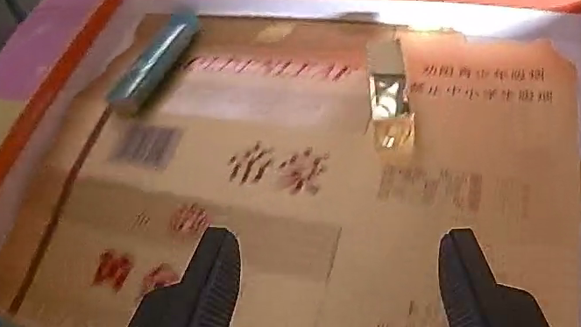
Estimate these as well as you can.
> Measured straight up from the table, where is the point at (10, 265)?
~0.0 cm
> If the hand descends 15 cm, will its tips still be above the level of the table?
no
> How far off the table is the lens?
~20.7 cm
